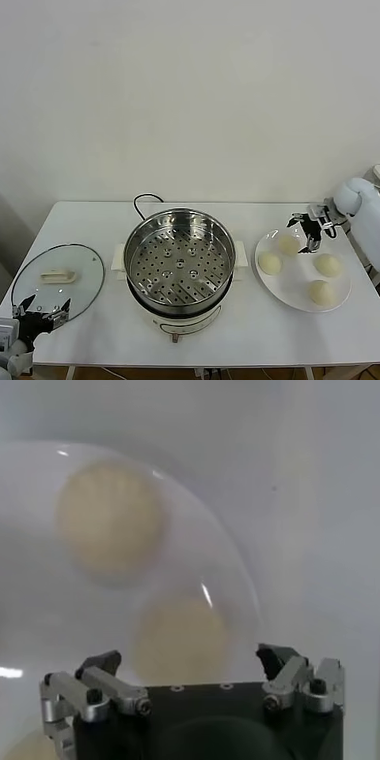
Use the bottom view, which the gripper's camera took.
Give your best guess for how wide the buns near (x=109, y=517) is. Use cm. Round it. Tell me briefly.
Looks like 8 centimetres.

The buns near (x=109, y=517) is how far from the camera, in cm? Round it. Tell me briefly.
Approximately 28 centimetres.

